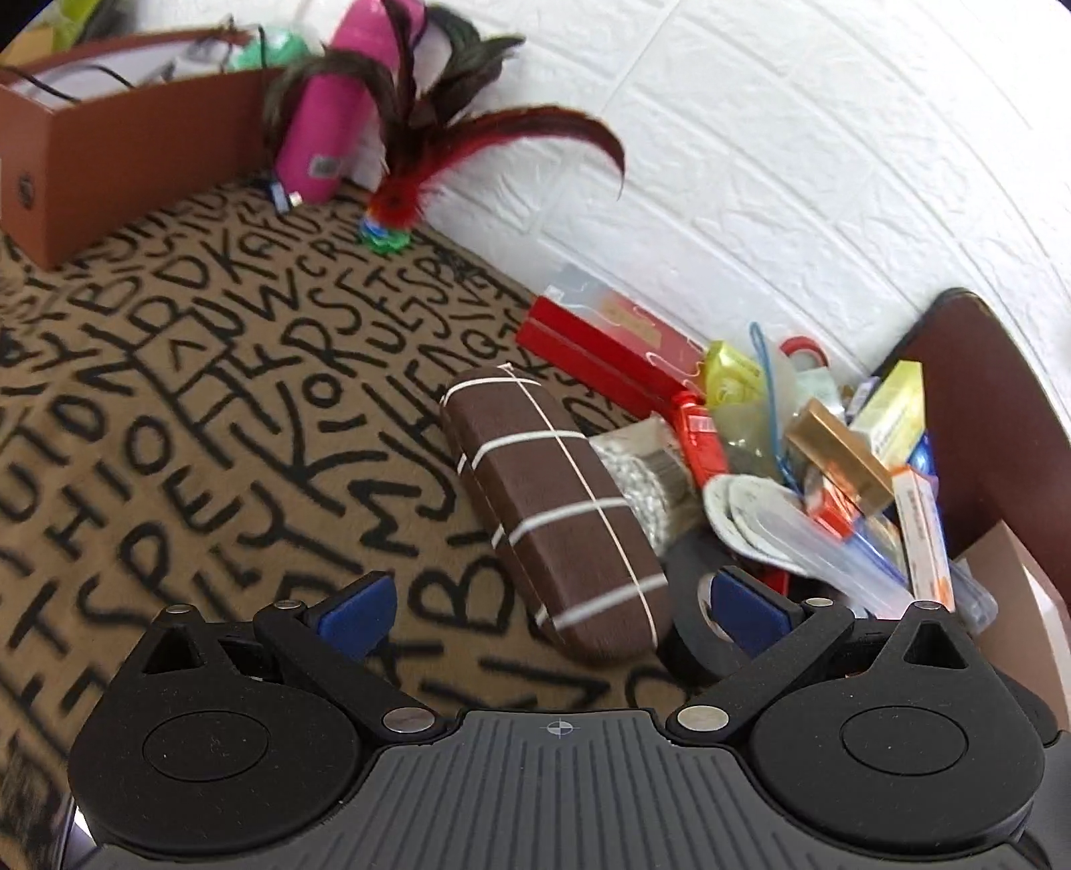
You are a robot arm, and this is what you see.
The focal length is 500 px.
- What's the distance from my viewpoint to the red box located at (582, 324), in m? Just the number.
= 0.332
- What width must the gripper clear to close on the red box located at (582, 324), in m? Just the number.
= 0.118
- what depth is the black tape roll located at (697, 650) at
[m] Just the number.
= 0.214
